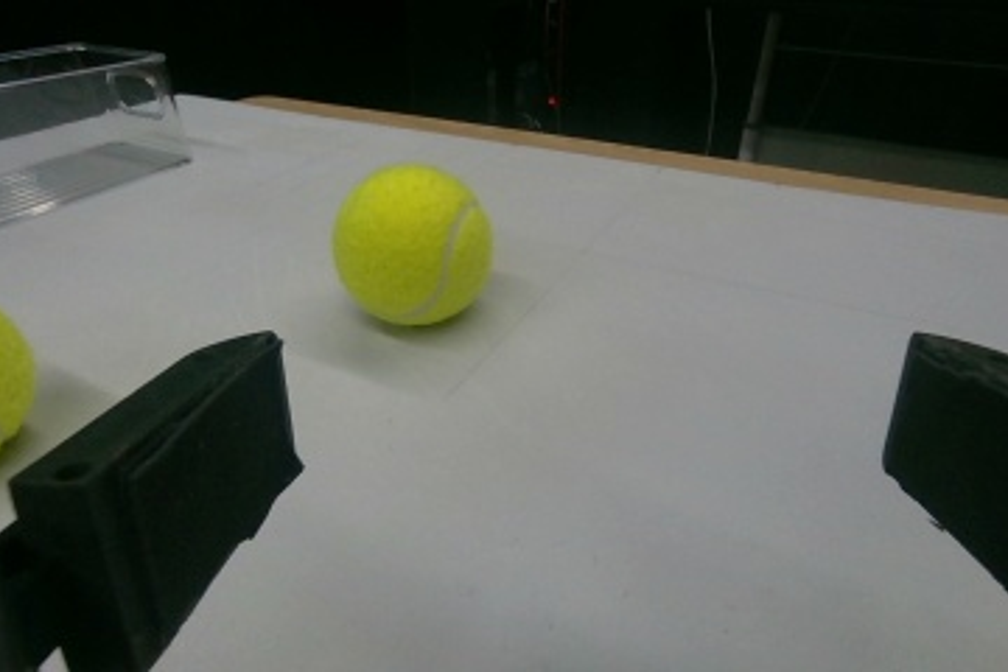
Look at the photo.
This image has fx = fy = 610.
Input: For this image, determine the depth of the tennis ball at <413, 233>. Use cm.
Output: 22.3 cm.
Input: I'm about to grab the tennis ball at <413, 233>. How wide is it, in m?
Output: 0.061 m.
